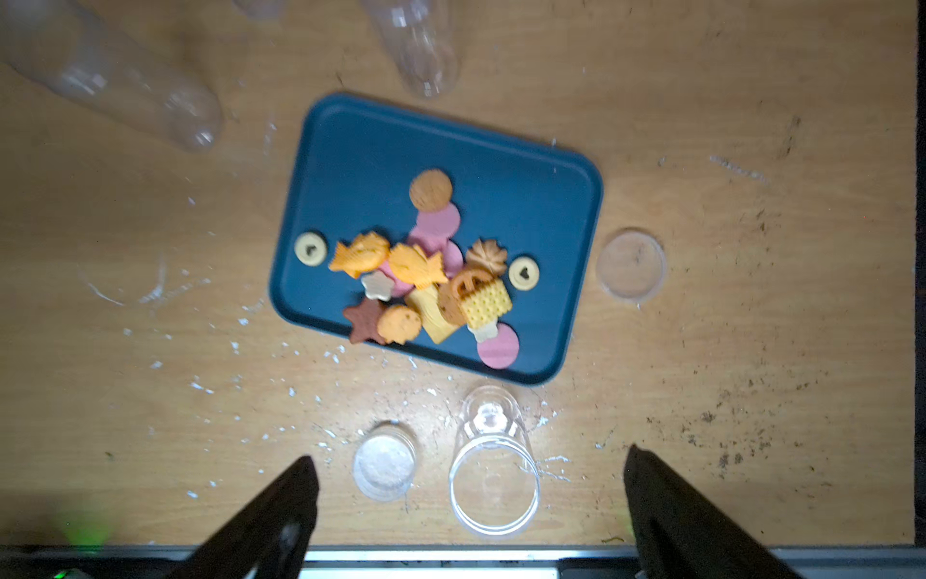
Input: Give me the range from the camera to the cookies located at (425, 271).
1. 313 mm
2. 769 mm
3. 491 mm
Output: 1. 313 mm
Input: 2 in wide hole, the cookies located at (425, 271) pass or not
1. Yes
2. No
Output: 1. Yes
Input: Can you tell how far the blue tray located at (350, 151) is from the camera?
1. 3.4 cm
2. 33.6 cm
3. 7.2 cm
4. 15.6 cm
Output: 2. 33.6 cm
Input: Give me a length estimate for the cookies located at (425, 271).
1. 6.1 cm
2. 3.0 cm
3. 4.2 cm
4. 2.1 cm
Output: 1. 6.1 cm
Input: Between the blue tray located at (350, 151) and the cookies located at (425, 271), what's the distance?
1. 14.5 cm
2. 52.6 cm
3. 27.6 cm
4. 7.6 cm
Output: 1. 14.5 cm
